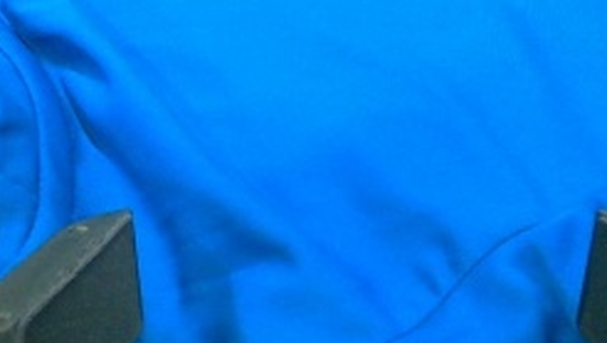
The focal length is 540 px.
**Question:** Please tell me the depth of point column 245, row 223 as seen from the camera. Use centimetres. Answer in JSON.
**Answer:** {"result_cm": 10.5}

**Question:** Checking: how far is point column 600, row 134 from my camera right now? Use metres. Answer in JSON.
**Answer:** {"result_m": 0.120}

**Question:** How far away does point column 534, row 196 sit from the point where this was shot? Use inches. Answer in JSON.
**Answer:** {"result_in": 4.4}

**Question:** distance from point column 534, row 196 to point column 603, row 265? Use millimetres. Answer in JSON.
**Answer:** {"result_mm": 29}

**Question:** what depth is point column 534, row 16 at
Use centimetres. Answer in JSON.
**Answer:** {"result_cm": 14.7}

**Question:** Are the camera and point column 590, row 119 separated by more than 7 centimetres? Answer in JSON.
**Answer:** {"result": true}

